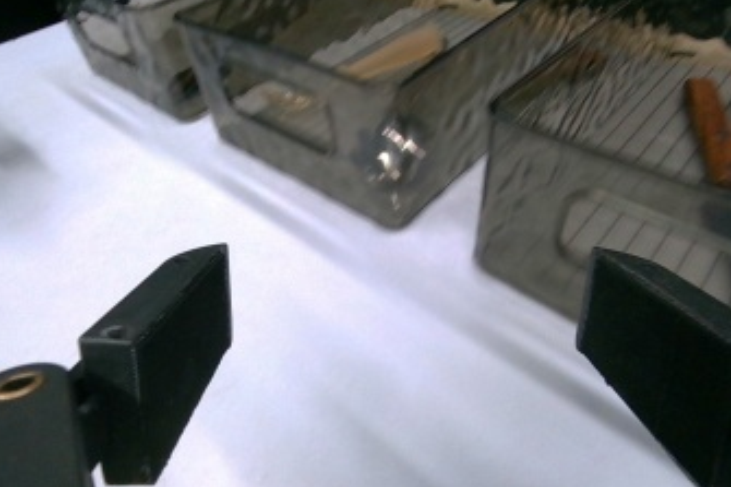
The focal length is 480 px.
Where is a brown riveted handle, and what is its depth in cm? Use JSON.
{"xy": [729, 173], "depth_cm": 22.3}
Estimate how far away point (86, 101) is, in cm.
36.3
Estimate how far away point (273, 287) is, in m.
0.214
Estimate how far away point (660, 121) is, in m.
0.269
